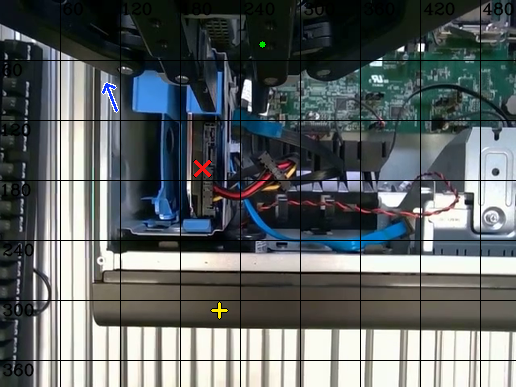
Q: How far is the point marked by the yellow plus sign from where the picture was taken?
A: 185mm
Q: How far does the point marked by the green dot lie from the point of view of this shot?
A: 82mm
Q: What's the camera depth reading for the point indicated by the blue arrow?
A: 185mm
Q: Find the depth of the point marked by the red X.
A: 203mm
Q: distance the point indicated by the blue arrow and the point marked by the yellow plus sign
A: 149mm
